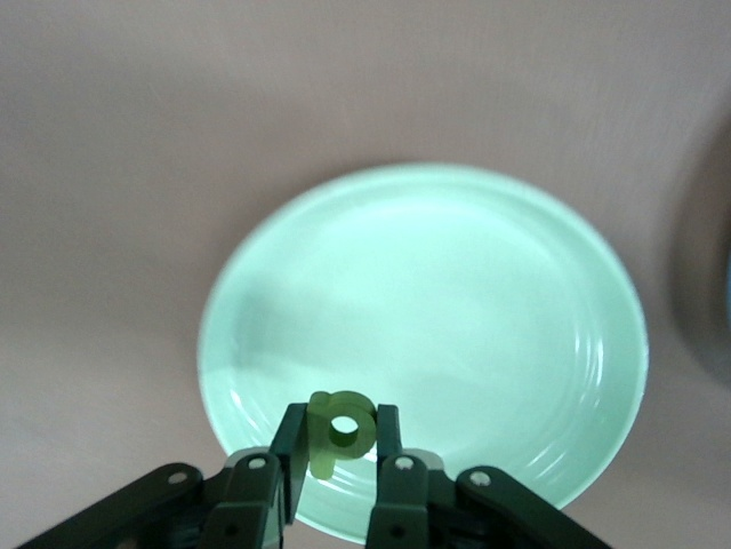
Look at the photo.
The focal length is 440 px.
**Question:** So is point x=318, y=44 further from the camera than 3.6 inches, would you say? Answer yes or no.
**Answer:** Yes.

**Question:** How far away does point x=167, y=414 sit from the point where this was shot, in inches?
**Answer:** 10 inches.

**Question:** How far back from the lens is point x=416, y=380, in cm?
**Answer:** 22 centimeters.

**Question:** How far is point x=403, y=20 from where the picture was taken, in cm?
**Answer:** 17 centimeters.

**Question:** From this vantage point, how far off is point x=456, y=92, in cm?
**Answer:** 18 centimeters.

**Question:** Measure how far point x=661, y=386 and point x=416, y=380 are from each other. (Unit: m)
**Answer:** 0.12 meters.

